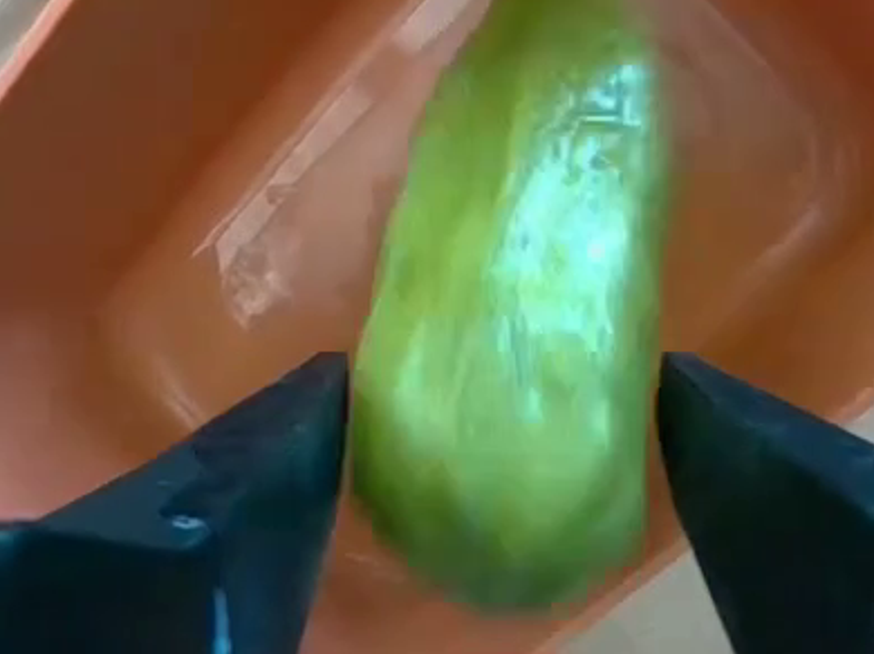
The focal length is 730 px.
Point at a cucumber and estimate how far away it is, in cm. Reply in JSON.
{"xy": [505, 363], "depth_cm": 8.9}
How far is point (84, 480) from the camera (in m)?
0.188
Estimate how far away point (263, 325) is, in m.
0.207
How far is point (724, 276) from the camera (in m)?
0.186
